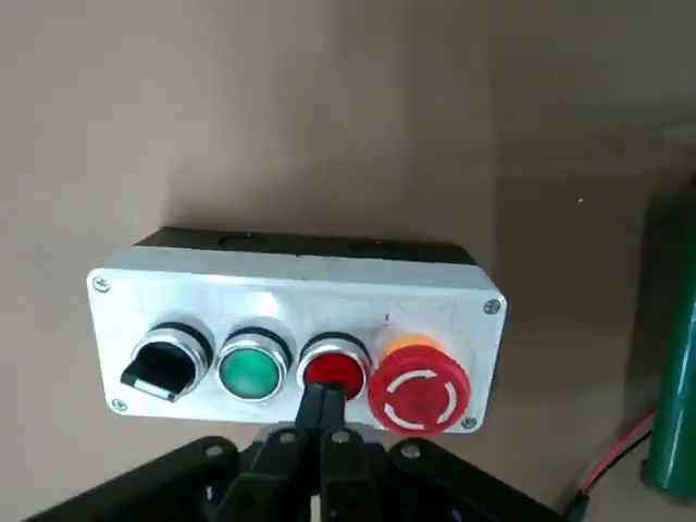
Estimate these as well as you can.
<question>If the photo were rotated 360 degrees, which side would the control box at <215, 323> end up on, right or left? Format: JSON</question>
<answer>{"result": "left"}</answer>
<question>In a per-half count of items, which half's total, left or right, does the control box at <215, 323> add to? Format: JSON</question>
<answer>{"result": "left"}</answer>
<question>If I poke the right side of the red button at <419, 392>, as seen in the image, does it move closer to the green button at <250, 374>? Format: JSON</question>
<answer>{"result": "yes"}</answer>
